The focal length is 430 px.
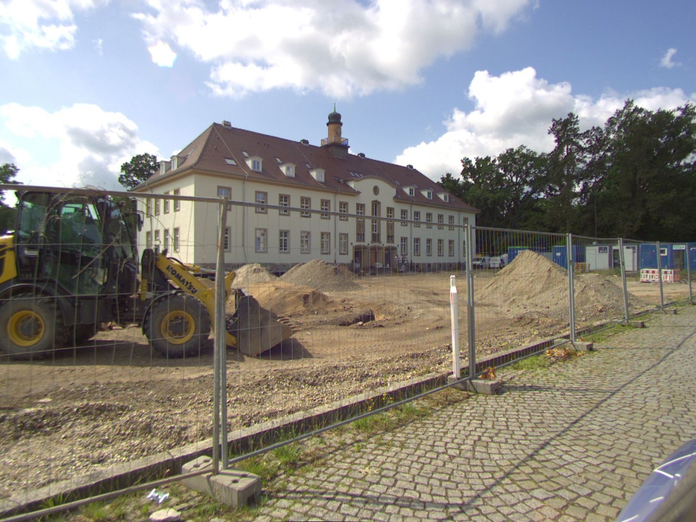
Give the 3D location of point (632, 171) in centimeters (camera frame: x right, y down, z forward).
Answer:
(3805, -1165, 6037)

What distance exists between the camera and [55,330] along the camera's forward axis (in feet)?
20.1

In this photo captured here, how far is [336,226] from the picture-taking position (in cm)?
5143

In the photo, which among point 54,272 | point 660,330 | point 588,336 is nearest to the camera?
point 54,272

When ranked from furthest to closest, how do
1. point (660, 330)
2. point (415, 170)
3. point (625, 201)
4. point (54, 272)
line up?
point (415, 170) → point (625, 201) → point (660, 330) → point (54, 272)

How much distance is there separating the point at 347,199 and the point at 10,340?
47.7 m

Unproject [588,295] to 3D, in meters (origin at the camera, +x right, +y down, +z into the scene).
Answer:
(8.12, 1.12, 15.18)

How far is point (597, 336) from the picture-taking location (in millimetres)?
8723

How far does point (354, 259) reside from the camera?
53.4 m

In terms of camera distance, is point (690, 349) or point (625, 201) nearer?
point (690, 349)

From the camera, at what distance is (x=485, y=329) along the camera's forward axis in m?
10.6

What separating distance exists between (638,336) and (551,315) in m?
4.33

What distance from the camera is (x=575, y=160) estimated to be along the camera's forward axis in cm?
6725

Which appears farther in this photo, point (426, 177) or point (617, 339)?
point (426, 177)

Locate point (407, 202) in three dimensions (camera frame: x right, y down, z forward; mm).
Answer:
(8242, -7901, 60894)

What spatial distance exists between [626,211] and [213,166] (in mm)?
54733

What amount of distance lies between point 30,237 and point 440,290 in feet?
76.2

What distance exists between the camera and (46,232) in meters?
6.25

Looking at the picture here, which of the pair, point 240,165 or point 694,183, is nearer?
point 240,165

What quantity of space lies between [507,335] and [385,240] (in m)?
48.3

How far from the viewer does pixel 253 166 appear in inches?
1748

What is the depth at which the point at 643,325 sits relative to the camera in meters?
10.1

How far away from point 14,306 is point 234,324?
126 inches
